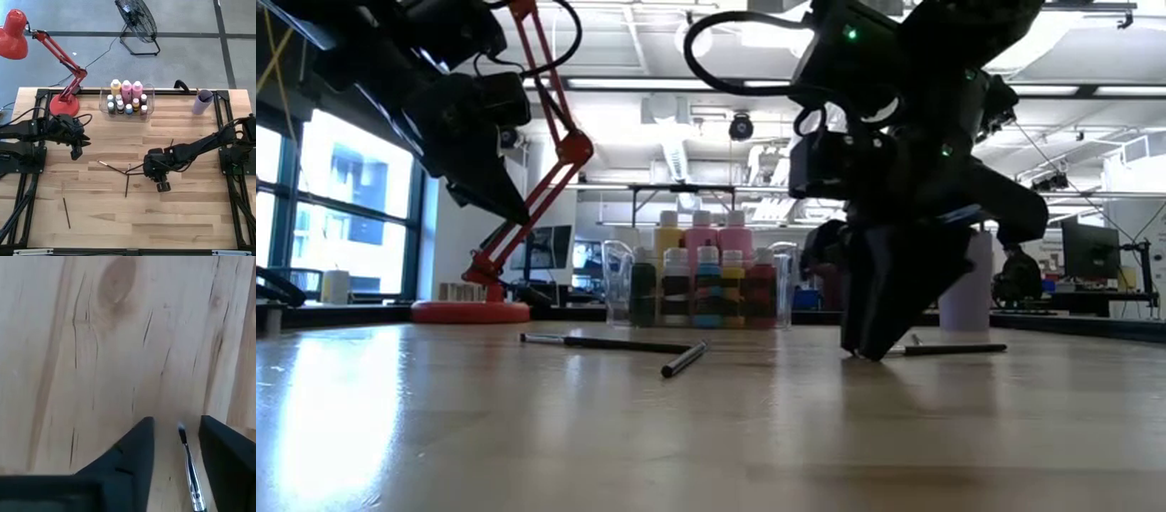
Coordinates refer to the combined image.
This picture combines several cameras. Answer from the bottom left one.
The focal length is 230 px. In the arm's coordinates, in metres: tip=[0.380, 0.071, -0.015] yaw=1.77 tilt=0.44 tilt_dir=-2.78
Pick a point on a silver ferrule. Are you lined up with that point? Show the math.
Silver ferrule: at (189, 468)
Going straight down, the gripper lands at: (180, 423)
Offset right in the image: about 0.004 m
Offset up in the image: about -0.021 m
Image right, in the arm's axes = (cos(yaw), sin(yaw)) = (cos(1.77), sin(1.77)) = (-0.198, 0.980)
Image up, in the arm's axes = (-sin(yaw), cos(yaw)) = (-0.980, -0.198)
Move = offset right * image right + offset up * image up = 0.004 * (-0.198, 0.980) + (-0.021) * (-0.980, -0.198) = (0.020, 0.008) m
Target = tip + move = (0.380, 0.071) + (0.020, 0.008) = (0.400, 0.079) m
Distance to move = sqrt(0.020^2 + 0.008^2) = 0.022 m
Lined up (within 0.02 m)? 0.022 >= 0.02, so no
